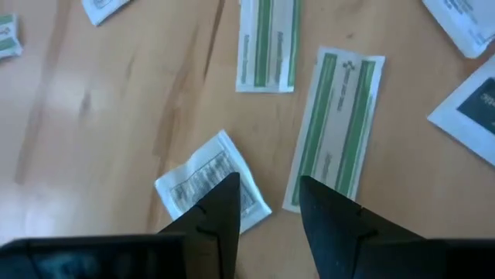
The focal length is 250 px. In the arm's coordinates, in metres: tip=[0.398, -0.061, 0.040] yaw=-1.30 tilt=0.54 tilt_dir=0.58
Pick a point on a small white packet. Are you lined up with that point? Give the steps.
Small white packet: at (203, 180)
Where the gripper would land: (278, 185)
Error right in the picture ≈ -0.044 m
Error up in the picture ≈ 0.002 m
Picture right, in the arm's axes = (cos(yaw), sin(yaw)) = (cos(-1.30), sin(-1.30)) = (0.267, -0.964)
Picture up, in the arm's axes = (-sin(yaw), cos(yaw)) = (0.964, 0.267)
Move = error right × picture right + error up × picture up = -0.044 × (0.267, -0.964) + 0.002 × (0.964, 0.267) = (-0.010, 0.043) m
Goal = tip + move = (0.398, -0.061) + (-0.010, 0.043) = (0.388, -0.018) m
Length of the move = √((-0.010)² + 0.043²) = 0.044 m
Lined up (within 0.02 m)? 0.044 ≥ 0.02, so no
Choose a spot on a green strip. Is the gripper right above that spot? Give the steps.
Green strip: at (336, 127)
Where the gripper would land: (278, 185)
Error right in the picture ≈ 0.032 m
Error up in the picture ≈ 0.029 m
Picture right, in the arm's axes = (cos(yaw), sin(yaw)) = (cos(-1.30), sin(-1.30)) = (0.267, -0.964)
Picture up, in the arm's axes = (-sin(yaw), cos(yaw)) = (0.964, 0.267)
Move = error right × picture right + error up × picture up = 0.032 × (0.267, -0.964) + 0.029 × (0.964, 0.267) = (0.037, -0.023) m
Goal = tip + move = (0.398, -0.061) + (0.037, -0.023) = (0.435, -0.084) m
Length of the move = √(0.037² + (-0.023)²) = 0.044 m
Lined up (within 0.02 m)? 0.044 ≥ 0.02, so no
